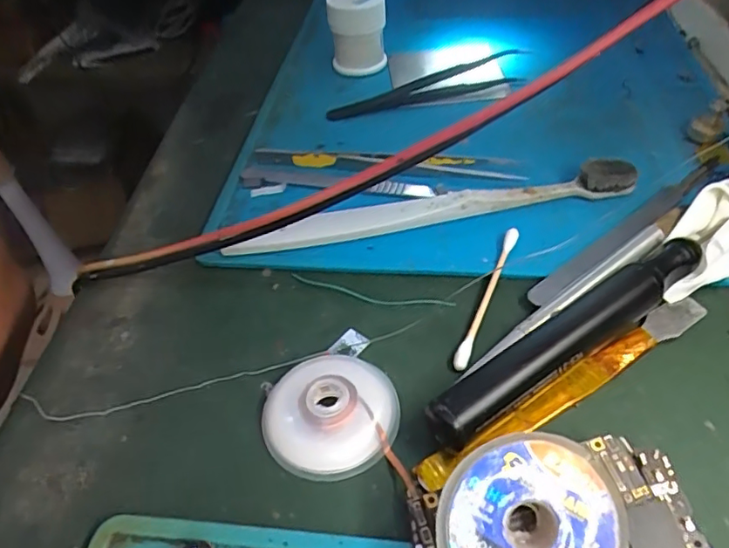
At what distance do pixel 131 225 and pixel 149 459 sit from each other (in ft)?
0.36

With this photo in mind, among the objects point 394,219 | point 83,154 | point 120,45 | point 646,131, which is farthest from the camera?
point 83,154

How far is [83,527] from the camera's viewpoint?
6.53 inches

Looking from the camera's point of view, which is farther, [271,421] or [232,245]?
[232,245]

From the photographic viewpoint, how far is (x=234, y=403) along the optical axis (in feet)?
0.63

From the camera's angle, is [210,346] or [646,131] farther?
[646,131]

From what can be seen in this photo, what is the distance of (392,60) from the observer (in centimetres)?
35.6

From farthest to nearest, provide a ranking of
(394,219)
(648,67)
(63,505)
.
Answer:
(648,67)
(394,219)
(63,505)

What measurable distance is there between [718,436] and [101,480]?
0.20 meters

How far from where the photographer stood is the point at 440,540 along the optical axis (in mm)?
136

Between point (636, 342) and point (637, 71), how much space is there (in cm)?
19.5

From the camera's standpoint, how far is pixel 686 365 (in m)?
0.19

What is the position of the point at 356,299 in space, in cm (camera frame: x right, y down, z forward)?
(-0.3, 1.0, 22.1)

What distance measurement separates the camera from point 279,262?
0.24 m

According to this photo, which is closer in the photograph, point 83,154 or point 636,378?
point 636,378

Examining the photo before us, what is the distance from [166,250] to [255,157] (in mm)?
75

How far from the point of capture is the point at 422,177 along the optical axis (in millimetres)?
266

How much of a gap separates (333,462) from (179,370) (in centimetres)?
7.0

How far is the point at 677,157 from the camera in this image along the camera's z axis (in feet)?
0.87

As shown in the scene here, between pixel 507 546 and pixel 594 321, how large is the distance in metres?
0.08

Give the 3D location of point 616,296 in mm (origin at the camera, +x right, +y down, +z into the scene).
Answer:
(89, 8, 194)

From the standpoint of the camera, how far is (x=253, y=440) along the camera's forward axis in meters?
0.18

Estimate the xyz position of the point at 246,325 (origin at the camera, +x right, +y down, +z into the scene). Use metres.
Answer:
(-0.046, 0.020, 0.216)
